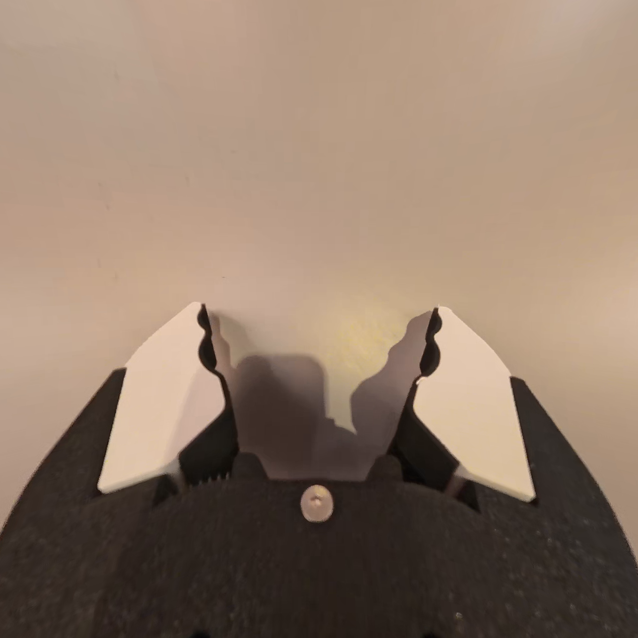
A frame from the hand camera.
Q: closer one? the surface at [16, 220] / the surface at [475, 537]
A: The surface at [475, 537]
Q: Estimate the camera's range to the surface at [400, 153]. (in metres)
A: Around 0.157m
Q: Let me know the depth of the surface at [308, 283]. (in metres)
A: Around 0.146m
